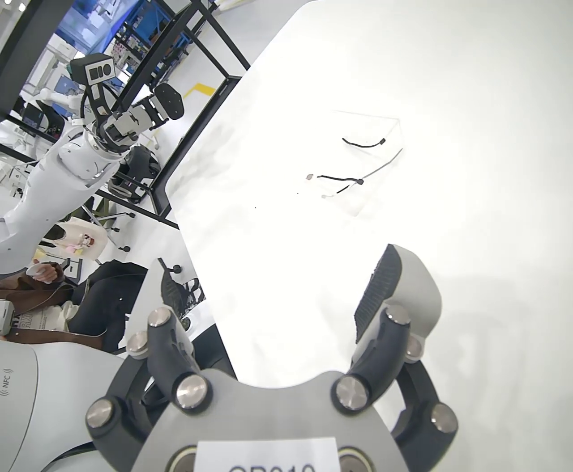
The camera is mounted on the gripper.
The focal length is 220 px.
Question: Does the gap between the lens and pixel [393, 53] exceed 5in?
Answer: Yes

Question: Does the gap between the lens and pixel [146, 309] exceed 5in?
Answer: No

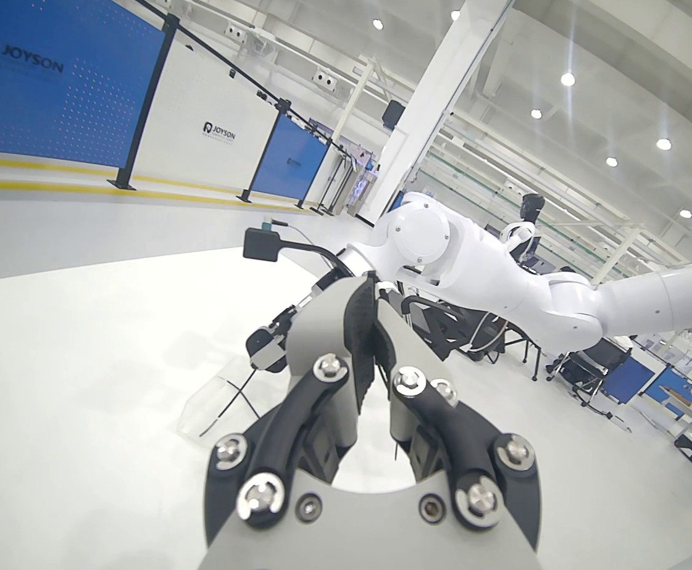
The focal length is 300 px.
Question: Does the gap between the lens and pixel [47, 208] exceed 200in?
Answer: No

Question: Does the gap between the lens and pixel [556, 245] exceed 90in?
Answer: Yes

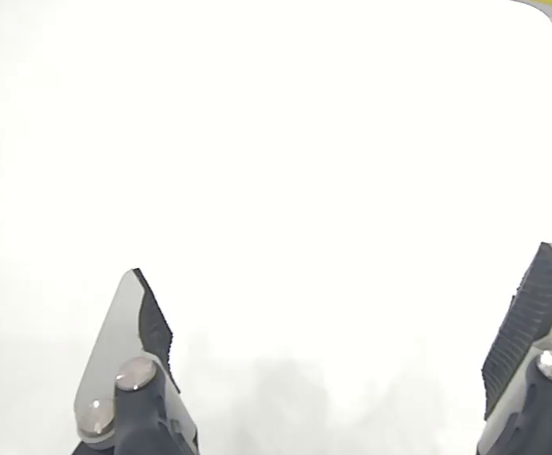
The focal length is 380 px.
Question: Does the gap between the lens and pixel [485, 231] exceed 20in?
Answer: No

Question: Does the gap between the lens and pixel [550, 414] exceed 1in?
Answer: Yes

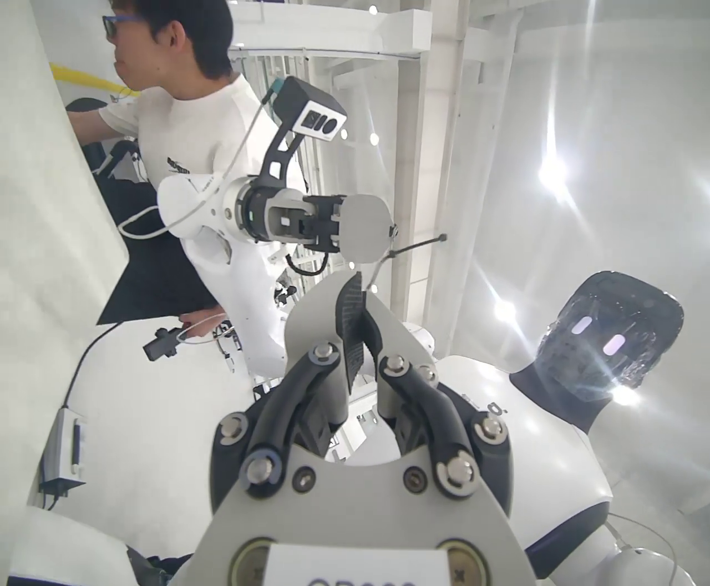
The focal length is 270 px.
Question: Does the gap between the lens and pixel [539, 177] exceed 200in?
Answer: No

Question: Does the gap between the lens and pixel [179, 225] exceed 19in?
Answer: No

